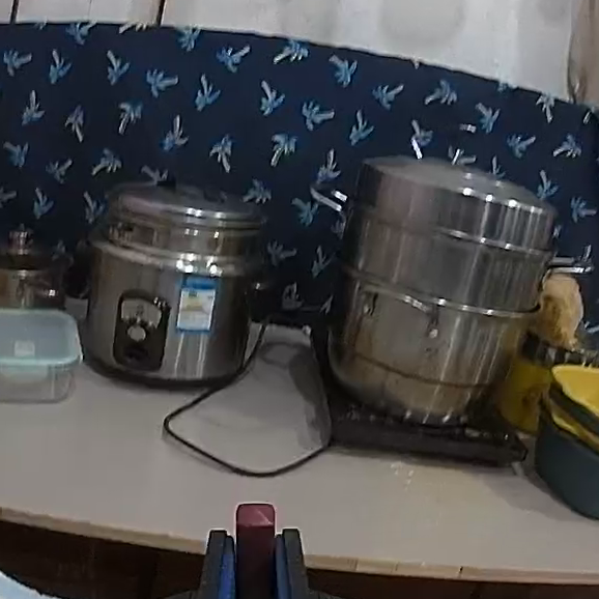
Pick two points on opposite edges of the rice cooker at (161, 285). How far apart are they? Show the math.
Real span: about 22.0 cm
Edge pixels: (91, 275), (249, 299)
Span in pixels = sqrt((249 - 91)^2 + (299 - 275)^2) = 160 px
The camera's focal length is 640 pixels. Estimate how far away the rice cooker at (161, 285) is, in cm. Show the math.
Depth = focal length * real span / span in pixels = 640 * 22.0 / 160 = 88.0 cm
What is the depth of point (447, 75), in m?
0.960
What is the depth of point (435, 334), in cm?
75.2
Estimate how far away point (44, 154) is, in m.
1.037
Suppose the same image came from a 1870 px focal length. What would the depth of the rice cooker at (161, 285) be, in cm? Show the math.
Depth = focal length * real span / span in pixels = 1870 * 22.0 / 160 = 257.1 cm
